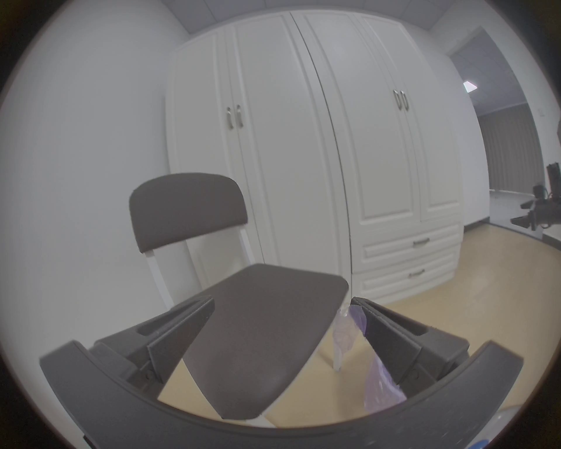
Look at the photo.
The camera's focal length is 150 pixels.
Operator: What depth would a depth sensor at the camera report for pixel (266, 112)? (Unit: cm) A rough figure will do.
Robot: 55 cm
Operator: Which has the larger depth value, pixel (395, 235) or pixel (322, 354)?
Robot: Pixel (395, 235)
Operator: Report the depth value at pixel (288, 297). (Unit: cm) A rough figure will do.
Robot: 33 cm
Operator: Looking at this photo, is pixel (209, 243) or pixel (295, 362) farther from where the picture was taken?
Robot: Pixel (209, 243)
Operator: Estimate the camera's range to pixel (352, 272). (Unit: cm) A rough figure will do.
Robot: 66 cm
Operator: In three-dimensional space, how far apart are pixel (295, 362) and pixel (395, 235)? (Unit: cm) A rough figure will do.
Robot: 69 cm
